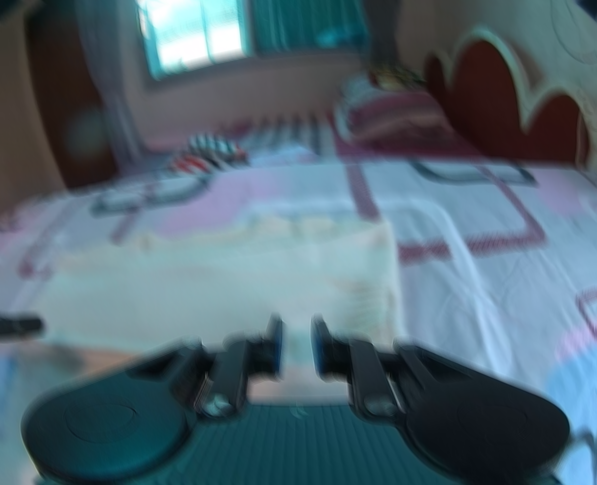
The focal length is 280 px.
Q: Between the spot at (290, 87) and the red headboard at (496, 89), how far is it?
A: Close to 1266 millimeters.
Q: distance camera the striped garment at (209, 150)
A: I'd say 865 millimeters.
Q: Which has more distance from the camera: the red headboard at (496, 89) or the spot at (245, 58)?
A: Probably the spot at (245, 58).
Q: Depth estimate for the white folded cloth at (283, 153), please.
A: The camera is 1068 millimeters from the white folded cloth at (283, 153).
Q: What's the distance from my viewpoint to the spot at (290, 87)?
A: Roughly 1587 millimeters from the viewpoint.
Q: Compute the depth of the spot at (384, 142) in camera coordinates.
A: Looks like 1118 millimeters.
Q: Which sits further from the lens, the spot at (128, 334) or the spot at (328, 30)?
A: Farther: the spot at (328, 30)
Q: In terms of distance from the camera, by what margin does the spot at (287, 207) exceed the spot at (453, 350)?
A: Roughly 153 millimeters farther from the camera.
